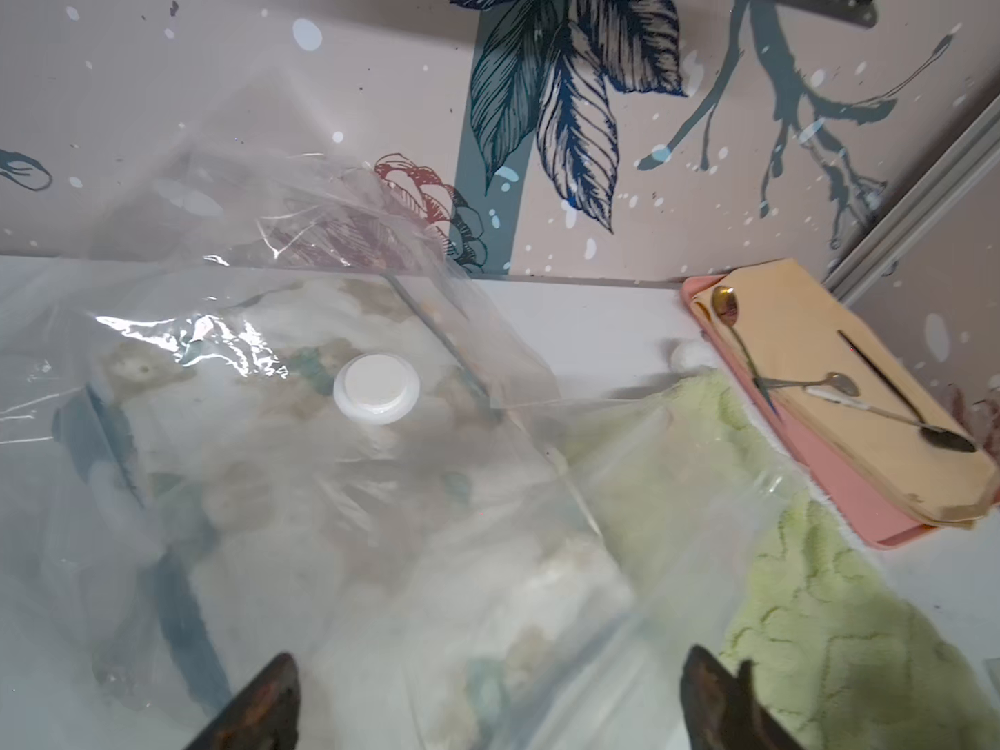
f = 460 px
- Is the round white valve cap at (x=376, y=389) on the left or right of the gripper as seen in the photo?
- left
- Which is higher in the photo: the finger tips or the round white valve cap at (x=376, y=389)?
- the round white valve cap at (x=376, y=389)
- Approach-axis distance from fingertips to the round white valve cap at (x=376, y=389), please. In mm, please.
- about 230 millimetres
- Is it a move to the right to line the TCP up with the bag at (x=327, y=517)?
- nope
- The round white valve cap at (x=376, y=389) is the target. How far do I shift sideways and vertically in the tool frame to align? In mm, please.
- left by 75 millimetres; down by 49 millimetres
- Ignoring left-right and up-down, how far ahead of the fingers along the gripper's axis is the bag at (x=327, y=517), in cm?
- about 14.6 centimetres
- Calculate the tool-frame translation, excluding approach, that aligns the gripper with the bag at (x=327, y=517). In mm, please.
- left by 90 millimetres; down by 84 millimetres
